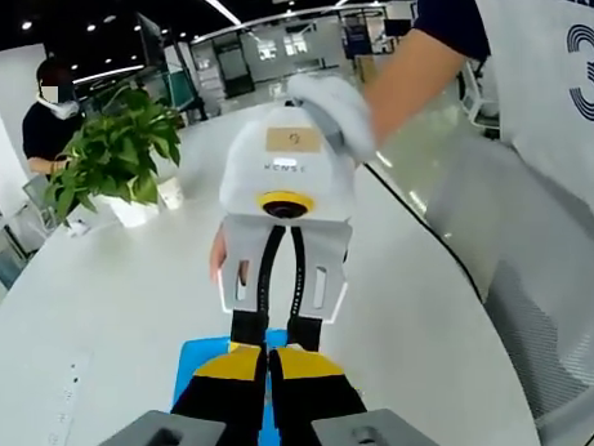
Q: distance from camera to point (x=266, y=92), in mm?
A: 5512
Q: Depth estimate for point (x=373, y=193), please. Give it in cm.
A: 52.8
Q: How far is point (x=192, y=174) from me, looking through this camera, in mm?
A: 835
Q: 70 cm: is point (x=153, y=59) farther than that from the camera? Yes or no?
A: Yes
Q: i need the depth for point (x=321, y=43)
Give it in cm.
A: 508.8
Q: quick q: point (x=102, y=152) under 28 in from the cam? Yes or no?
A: Yes
